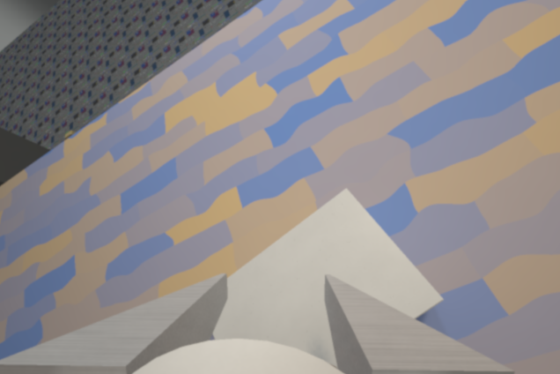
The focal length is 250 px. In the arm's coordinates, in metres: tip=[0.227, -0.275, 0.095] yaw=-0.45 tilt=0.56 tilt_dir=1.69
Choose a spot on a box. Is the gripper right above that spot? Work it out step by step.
Box: at (297, 280)
Where the gripper would land: (313, 290)
Gap right in the picture ≈ -0.015 m
Gap up in the picture ≈ 0.010 m
Picture right, in the arm's axes = (cos(yaw), sin(yaw)) = (cos(-0.45), sin(-0.45)) = (0.900, -0.435)
Picture up, in the arm's axes = (-sin(yaw), cos(yaw)) = (0.435, 0.900)
Move = gap right · picture right + gap up · picture up = -0.015 · (0.900, -0.435) + 0.010 · (0.435, 0.900) = (-0.009, 0.016) m
Goal = tip + move = (0.227, -0.275) + (-0.009, 0.016) = (0.218, -0.259) m
Distance to move = √((-0.009)² + 0.016²) = 0.018 m
Lined up (within 0.02 m)? 0.018 < 0.02, so yes
